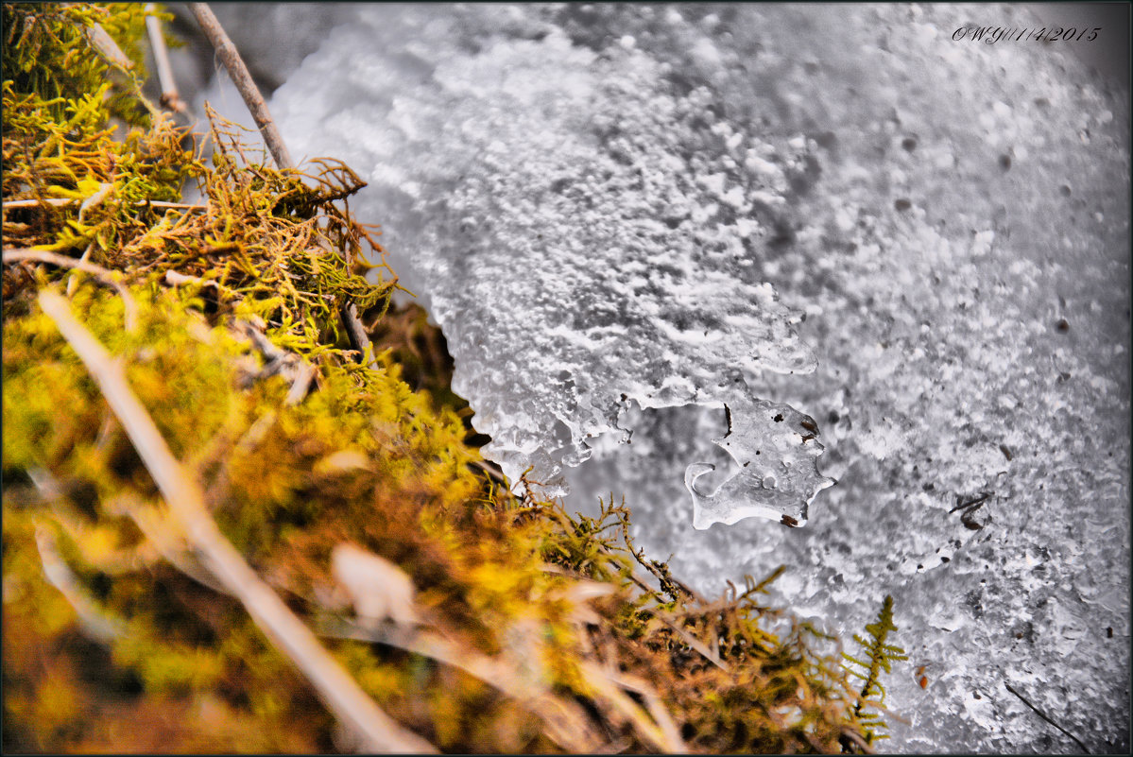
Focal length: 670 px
[request] The small green sprig — depth? Tell me briefly.
[reply] Around 13.7 centimeters.
[request] Along the viewing direction, how far away is the thin bare branch @ (74, 590)? Answer in a sentence.
[reply] That's 9.5 centimeters.
[request] What's the 3D distance the thin bare branch @ (74, 590) to the point at (50, 422)? Tell me briefly.
[reply] About 2.6 centimeters.
[request] How far are the point at (354, 505) and the small green sprig @ (872, 671) from each other? Tell me briefly.
[reply] About 10.9 centimeters.
